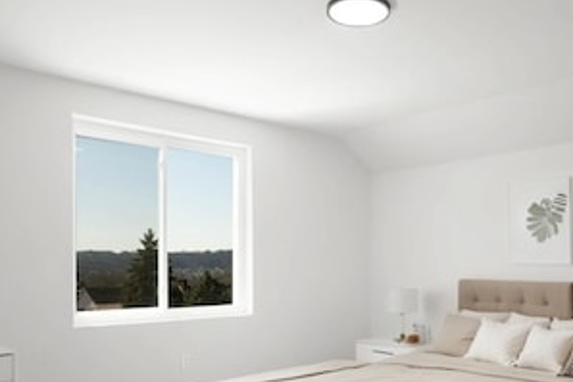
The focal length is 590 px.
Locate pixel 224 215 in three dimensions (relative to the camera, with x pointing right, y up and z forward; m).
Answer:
(-0.50, -0.22, 4.96)

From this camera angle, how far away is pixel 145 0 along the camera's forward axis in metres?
2.87

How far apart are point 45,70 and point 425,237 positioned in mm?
3191

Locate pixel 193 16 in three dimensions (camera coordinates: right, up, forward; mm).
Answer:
(-436, 830, 3017)

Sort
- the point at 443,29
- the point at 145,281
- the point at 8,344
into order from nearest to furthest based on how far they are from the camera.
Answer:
the point at 443,29 → the point at 8,344 → the point at 145,281

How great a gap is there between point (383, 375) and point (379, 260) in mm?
2232

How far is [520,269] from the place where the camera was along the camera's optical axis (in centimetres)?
441

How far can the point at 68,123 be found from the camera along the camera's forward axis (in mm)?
4078

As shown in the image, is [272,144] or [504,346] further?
[272,144]

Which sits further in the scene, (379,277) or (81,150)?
(379,277)

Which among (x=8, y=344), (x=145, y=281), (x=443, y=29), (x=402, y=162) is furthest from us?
(x=402, y=162)

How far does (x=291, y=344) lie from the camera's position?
5.00 m

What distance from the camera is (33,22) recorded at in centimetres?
317

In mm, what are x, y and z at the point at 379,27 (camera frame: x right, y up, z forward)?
(483, 815, 3069)

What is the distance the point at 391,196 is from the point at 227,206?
61.8 inches

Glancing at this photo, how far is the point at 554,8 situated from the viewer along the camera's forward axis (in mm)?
2734

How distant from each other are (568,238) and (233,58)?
2.64 meters

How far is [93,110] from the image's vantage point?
4.18m

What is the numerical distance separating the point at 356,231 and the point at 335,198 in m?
0.40

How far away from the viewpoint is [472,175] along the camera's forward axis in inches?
190

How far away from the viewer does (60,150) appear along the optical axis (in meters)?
4.04

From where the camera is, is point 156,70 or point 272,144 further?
point 272,144

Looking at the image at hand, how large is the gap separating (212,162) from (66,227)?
4.38ft
